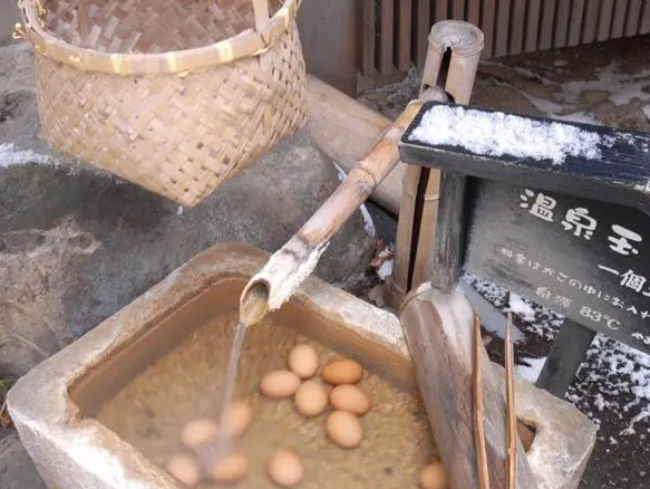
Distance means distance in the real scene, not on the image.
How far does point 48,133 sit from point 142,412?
2.92 ft

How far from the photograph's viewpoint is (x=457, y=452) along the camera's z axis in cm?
209

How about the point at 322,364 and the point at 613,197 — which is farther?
the point at 322,364

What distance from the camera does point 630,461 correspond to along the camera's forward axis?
2.99 metres

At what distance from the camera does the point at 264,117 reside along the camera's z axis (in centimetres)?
219

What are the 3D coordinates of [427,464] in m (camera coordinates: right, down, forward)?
(0.30, 0.64, 2.33)

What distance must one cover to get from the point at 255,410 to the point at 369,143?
5.18ft

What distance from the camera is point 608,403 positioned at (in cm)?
317

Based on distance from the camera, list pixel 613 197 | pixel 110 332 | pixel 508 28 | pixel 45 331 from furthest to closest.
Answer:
pixel 508 28 → pixel 45 331 → pixel 110 332 → pixel 613 197

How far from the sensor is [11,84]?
3908 mm

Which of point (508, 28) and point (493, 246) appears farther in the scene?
point (508, 28)

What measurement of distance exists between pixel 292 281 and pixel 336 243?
4.75 ft

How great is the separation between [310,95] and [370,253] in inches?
31.9

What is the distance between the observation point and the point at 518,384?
229cm

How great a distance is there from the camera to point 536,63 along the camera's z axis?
221 inches

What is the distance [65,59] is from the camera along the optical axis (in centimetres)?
200

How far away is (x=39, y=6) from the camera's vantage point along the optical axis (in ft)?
7.32

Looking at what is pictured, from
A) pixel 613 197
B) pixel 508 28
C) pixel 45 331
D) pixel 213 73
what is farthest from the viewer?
pixel 508 28

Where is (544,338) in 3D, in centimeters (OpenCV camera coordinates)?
(95, 41, 345)

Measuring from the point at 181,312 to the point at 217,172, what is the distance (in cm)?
62

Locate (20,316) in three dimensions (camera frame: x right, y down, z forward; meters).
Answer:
(-1.16, 0.27, 3.04)

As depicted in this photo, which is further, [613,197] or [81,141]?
[81,141]

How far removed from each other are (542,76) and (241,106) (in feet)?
12.5
